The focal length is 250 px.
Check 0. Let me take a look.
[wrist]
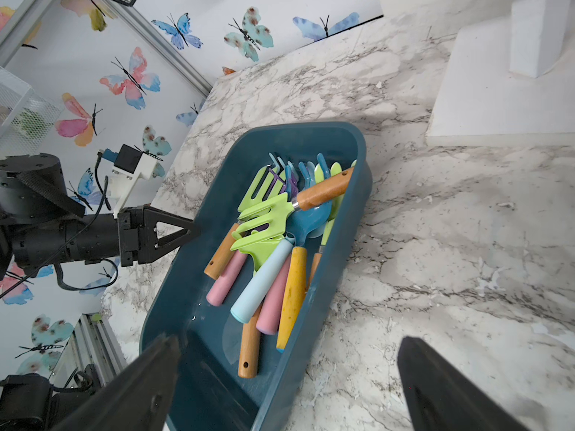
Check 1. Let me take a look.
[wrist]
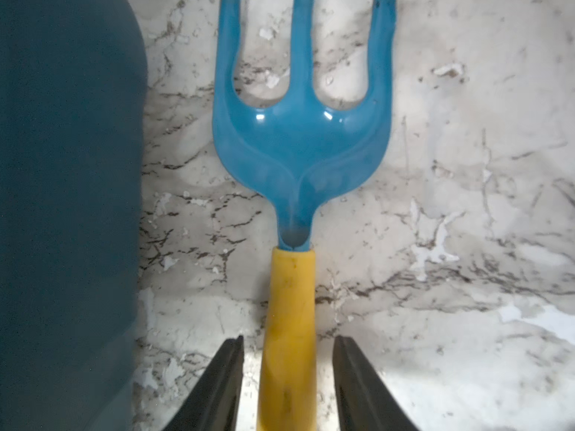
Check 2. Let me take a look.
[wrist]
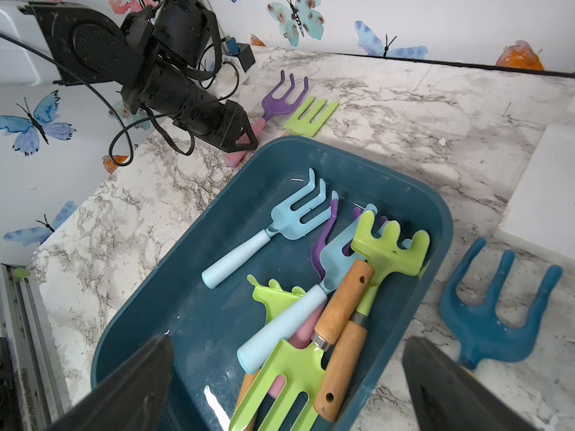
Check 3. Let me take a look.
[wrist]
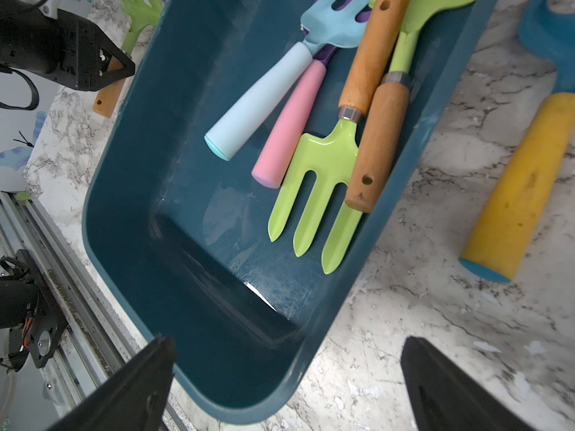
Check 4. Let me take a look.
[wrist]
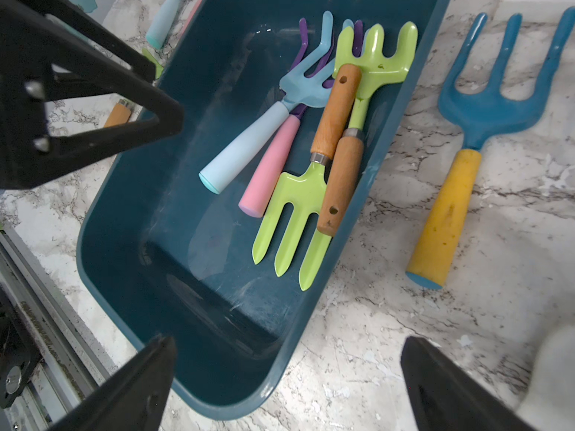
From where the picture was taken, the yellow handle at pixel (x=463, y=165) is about 18.9 cm away.
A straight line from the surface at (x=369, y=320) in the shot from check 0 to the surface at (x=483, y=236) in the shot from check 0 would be 12.5 cm long.
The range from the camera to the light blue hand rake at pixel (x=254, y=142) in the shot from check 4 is 22.2 cm.
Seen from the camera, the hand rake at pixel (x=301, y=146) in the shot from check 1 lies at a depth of 9.8 cm.
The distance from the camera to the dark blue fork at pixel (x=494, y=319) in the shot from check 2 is 22.9 cm.
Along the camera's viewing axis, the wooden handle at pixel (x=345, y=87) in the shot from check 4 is 21.3 cm out.
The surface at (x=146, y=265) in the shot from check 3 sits 22.7 cm from the camera.
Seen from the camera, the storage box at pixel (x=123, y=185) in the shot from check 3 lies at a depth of 24.7 cm.
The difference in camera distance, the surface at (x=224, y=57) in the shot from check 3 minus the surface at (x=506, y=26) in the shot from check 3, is 8.5 cm.
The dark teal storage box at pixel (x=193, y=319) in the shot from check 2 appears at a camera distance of 32.4 cm.
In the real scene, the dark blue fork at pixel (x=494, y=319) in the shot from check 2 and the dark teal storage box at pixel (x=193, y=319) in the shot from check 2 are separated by 32.4 cm, point to point.
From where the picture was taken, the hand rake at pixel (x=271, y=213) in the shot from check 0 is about 33.2 cm away.
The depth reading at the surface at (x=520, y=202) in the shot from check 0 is 21.9 cm.
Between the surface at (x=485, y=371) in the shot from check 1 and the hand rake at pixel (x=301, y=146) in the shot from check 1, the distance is 11.4 cm.
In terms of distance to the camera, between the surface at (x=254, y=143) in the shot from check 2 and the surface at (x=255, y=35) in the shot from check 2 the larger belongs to the surface at (x=255, y=35) in the shot from check 2.
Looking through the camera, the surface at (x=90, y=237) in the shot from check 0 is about 29.2 cm away.
